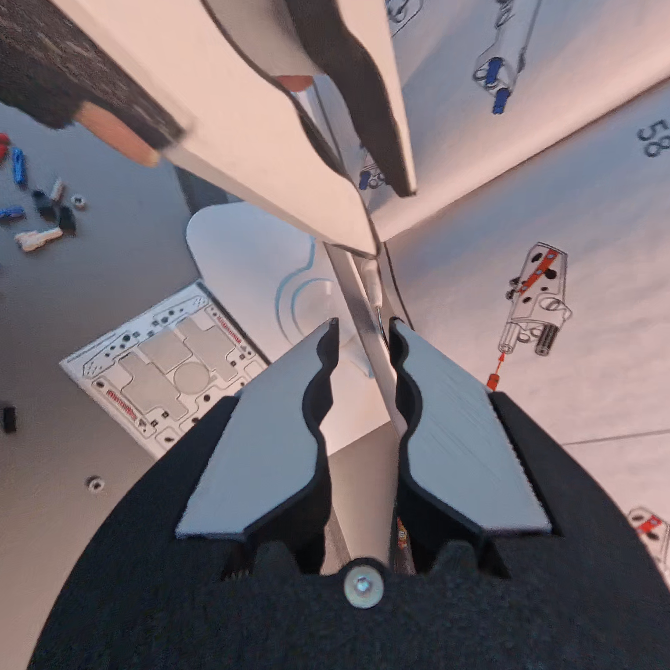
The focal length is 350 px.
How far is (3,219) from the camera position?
0.829 ft

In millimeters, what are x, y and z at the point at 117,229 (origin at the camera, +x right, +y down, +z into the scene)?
(-154, -75, 278)

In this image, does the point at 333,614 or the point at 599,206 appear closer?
the point at 333,614

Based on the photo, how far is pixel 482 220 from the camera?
0.126 meters

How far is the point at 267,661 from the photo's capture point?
0.140 ft

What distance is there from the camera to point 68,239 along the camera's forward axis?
0.264m

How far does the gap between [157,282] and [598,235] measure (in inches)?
10.80

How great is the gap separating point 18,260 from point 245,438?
25.6 cm

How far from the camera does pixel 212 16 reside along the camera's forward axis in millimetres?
69

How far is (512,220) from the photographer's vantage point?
120 mm

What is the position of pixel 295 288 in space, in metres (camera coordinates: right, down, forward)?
(-0.032, -0.039, 0.314)

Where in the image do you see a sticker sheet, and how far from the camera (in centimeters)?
[165, 362], 26.5 centimeters

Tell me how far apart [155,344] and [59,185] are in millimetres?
121

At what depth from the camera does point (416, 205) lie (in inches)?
5.50

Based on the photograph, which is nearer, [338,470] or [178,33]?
[178,33]

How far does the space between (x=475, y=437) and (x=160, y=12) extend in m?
0.098

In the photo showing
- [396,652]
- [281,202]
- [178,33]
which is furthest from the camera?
[281,202]

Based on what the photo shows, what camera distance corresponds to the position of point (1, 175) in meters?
0.258
